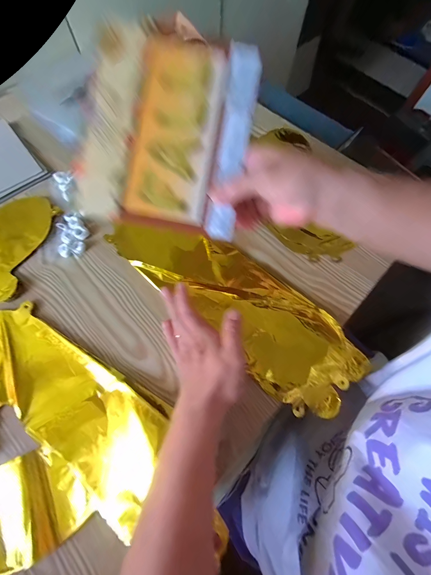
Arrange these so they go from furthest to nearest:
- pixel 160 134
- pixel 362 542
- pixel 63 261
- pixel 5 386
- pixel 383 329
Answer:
pixel 383 329 → pixel 63 261 → pixel 5 386 → pixel 160 134 → pixel 362 542

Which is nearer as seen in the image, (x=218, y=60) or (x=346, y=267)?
(x=218, y=60)

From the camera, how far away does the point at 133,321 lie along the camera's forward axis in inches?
13.39

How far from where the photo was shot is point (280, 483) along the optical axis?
0.346m

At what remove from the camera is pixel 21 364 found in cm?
31.4

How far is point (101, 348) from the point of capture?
1.065ft

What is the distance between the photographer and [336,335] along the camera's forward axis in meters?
0.318

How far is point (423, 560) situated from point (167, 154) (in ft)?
1.194

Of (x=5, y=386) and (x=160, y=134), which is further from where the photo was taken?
(x=5, y=386)

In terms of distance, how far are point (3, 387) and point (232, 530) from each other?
0.418 m

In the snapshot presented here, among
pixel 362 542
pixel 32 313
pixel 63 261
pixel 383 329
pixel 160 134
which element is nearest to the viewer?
pixel 362 542

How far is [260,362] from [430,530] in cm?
18.9

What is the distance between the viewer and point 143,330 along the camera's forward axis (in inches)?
13.18

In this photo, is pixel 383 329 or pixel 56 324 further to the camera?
pixel 383 329

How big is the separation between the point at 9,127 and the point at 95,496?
2.096 feet

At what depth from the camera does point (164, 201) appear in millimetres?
235

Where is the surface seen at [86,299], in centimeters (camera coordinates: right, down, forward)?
(-18.8, 1.8, 35.4)

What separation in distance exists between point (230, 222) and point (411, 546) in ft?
0.906

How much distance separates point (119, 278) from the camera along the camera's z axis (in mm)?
365

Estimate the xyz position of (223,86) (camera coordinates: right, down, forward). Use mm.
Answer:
(8, -198, 238)

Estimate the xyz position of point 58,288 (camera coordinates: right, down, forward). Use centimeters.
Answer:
(-23.4, 0.1, 36.0)

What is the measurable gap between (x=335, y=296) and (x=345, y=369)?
10.3 centimetres

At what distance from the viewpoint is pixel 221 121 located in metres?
0.239
